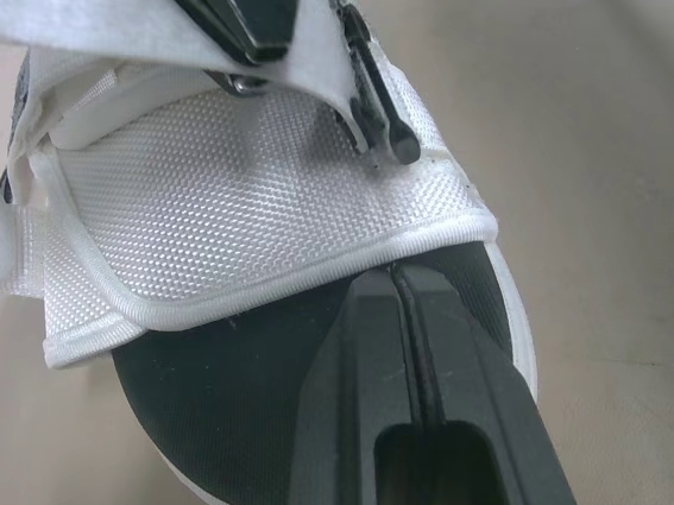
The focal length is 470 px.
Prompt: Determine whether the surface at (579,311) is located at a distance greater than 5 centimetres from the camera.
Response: Yes

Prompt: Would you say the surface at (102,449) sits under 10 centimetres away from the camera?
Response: No

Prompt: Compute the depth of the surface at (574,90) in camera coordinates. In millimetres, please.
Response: 131 millimetres

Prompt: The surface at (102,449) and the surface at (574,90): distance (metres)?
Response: 0.171 metres

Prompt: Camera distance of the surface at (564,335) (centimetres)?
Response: 9.9 centimetres

